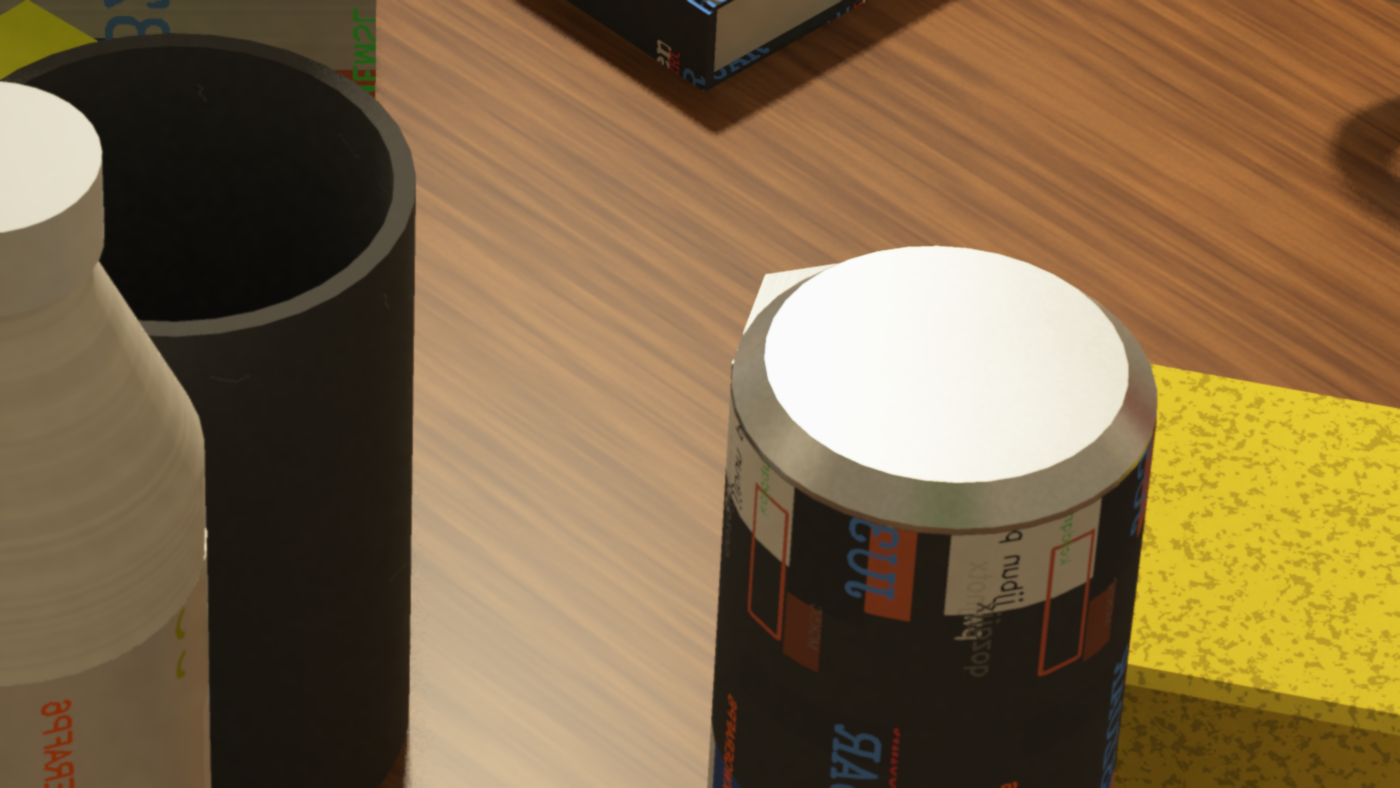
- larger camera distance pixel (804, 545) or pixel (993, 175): pixel (993, 175)
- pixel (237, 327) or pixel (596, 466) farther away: pixel (596, 466)
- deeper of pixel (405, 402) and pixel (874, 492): pixel (405, 402)
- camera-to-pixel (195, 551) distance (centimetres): 75.5
